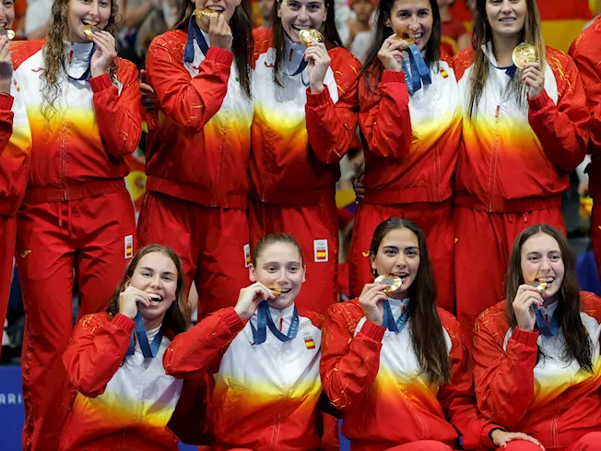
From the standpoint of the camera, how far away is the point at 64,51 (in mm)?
9666

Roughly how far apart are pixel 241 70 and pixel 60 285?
1264 millimetres

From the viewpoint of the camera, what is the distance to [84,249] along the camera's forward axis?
967 centimetres

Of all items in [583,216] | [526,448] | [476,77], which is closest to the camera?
[526,448]

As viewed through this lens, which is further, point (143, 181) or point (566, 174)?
point (143, 181)

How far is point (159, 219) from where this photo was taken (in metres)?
9.97

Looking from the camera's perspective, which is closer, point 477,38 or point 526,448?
point 526,448

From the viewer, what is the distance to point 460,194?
33.3ft

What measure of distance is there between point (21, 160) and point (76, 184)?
0.28 meters

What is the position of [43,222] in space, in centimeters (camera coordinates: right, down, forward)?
(-101, -1, 955)

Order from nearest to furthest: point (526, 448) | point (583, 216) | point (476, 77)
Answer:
point (526, 448) → point (476, 77) → point (583, 216)

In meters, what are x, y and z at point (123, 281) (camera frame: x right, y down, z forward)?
(-0.67, 0.21, 9.09)

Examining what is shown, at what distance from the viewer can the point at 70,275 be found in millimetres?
9657

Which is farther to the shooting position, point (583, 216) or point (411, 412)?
point (583, 216)

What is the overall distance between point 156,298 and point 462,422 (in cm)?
127

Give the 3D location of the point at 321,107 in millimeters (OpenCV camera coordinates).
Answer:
(84, -475, 9705)

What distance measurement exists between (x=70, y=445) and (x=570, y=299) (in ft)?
6.51

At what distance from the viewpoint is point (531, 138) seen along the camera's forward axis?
32.6ft

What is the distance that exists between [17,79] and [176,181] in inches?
31.6

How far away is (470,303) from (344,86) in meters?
1.11

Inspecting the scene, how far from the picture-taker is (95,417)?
8.80 meters

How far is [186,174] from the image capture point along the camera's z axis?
9938 millimetres

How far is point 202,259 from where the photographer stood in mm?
10113
